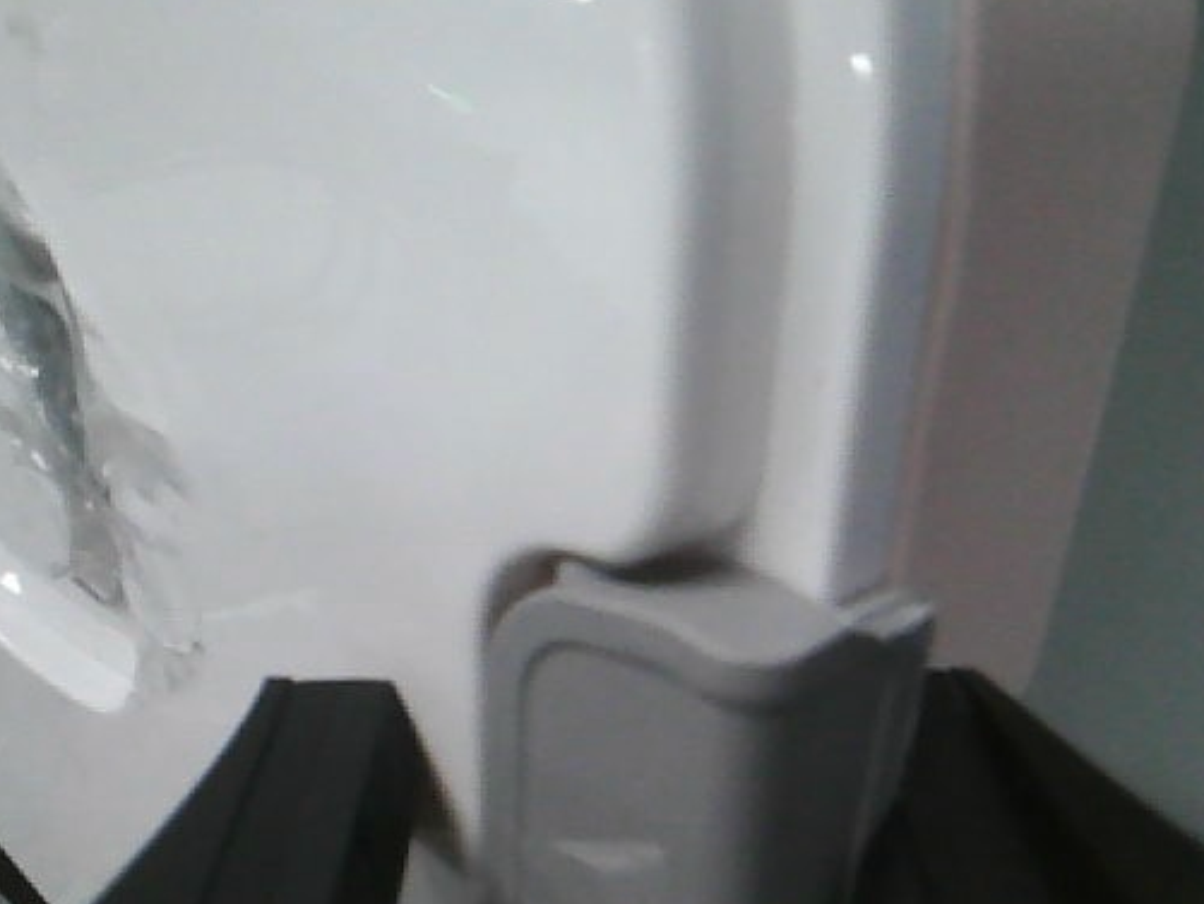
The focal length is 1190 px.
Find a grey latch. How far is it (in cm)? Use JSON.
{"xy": [678, 818], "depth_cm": 8.7}
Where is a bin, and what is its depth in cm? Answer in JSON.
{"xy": [366, 253], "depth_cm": 9.4}
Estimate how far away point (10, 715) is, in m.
0.21
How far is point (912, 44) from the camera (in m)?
0.07
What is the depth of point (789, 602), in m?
0.08
